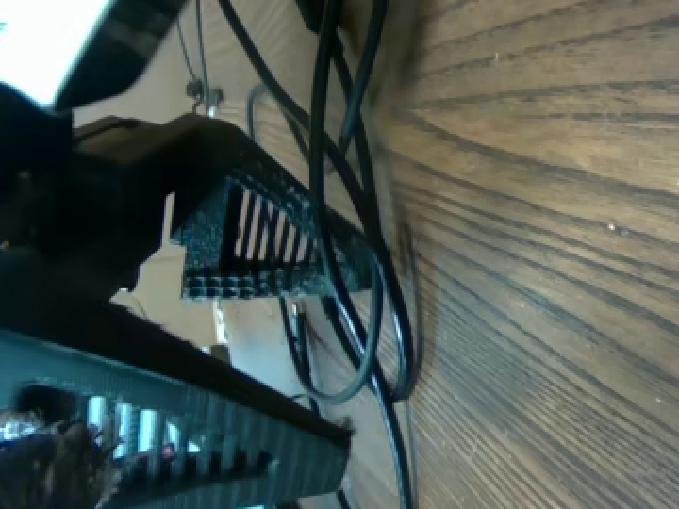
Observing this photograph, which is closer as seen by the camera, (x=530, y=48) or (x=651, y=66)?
(x=651, y=66)

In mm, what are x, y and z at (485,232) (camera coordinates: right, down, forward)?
(36, -5, 149)

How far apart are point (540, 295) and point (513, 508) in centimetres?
6.8

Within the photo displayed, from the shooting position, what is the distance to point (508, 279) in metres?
0.142

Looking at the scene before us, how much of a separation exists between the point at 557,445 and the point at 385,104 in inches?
4.42

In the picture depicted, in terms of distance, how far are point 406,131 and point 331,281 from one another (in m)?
0.058

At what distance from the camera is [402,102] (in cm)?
17.9

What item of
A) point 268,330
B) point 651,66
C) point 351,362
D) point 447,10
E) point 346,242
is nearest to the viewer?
point 651,66

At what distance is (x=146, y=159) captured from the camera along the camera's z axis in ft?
0.597

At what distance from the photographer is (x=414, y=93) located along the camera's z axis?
0.171 metres

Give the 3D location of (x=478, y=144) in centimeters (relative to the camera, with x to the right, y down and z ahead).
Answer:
(3.3, -2.6, 14.3)

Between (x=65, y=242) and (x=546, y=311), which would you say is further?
(x=65, y=242)

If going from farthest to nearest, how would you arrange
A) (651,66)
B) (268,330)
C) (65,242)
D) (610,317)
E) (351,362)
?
(268,330)
(351,362)
(65,242)
(610,317)
(651,66)

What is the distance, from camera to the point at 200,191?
8.62 inches

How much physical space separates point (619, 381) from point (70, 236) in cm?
14.4

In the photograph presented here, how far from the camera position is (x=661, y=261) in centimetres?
9.5

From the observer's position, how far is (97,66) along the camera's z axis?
13.2 cm

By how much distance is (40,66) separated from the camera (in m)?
0.126

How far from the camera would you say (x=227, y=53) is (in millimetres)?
457

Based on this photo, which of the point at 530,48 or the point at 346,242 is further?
the point at 346,242

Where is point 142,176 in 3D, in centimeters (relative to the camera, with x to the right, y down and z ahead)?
(-5.6, -2.3, 18.2)

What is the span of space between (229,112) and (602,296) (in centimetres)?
42.6

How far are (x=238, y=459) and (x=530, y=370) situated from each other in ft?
0.223
